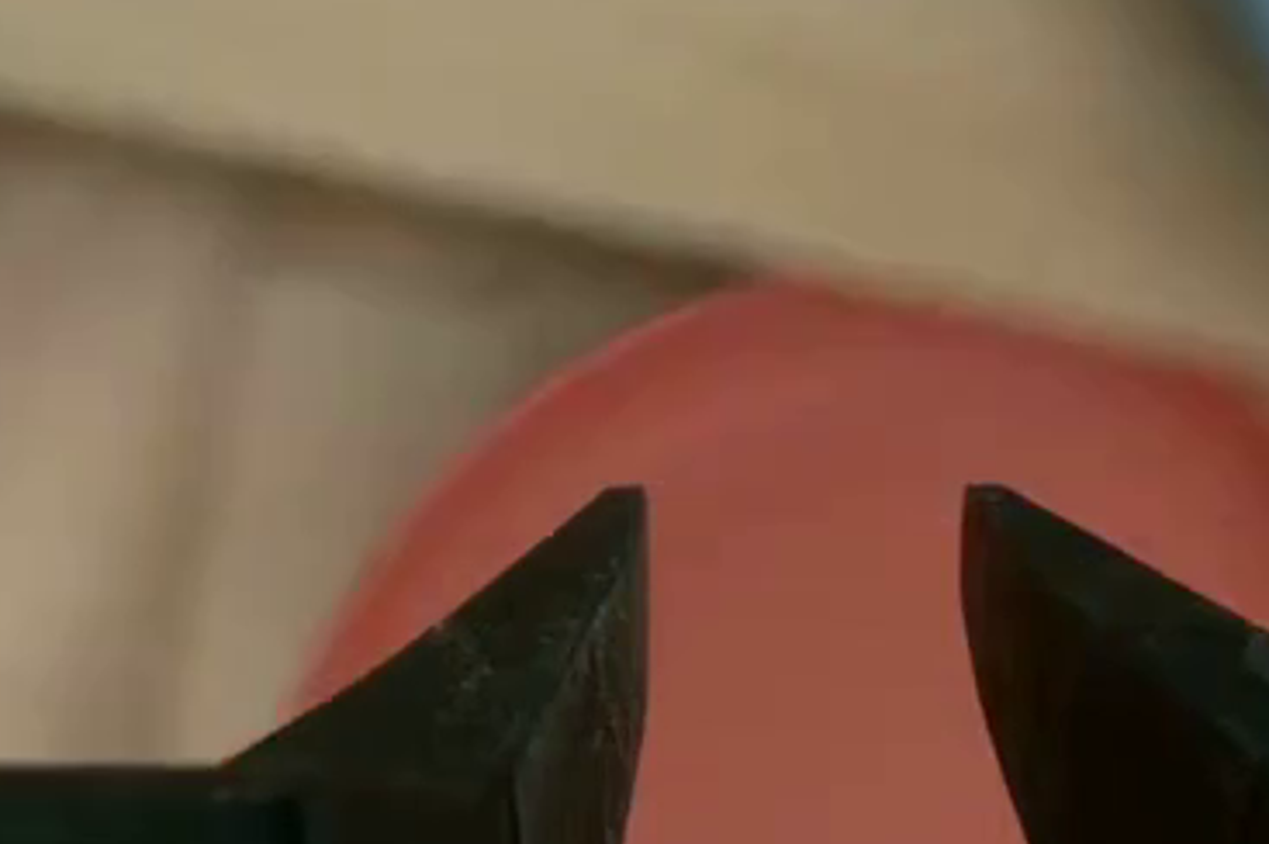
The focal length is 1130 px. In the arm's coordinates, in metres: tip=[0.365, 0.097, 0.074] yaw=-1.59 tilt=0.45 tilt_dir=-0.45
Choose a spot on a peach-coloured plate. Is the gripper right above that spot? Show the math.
Peach-coloured plate: pixel (807, 413)
Going straight down, the gripper lands at: (684, 465)
Error right in the image ≈ 0.021 m
Error up in the image ≈ 0.009 m
Image right, in the arm's axes = (cos(yaw), sin(yaw)) = (cos(-1.59), sin(-1.59)) = (-0.019, -1.000)
Image up, in the arm's axes = (-sin(yaw), cos(yaw)) = (1.000, -0.019)
Move = error right · image right + error up · image up = 0.021 · (-0.019, -1.000) + 0.009 · (1.000, -0.019) = (0.009, -0.021) m
New position = tip + move = (0.365, 0.097) + (0.009, -0.021) = (0.374, 0.076) m
Length of the move = √(0.009² + (-0.021)²) = 0.023 m
Lined up (within 0.02 m)? 0.023 ≥ 0.02, so no
